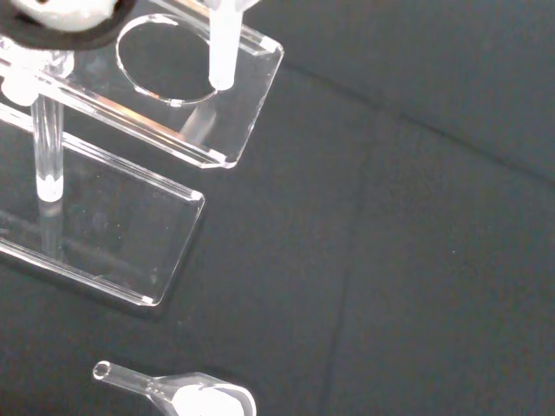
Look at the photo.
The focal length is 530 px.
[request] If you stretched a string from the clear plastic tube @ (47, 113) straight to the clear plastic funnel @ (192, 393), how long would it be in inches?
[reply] 7.7 inches
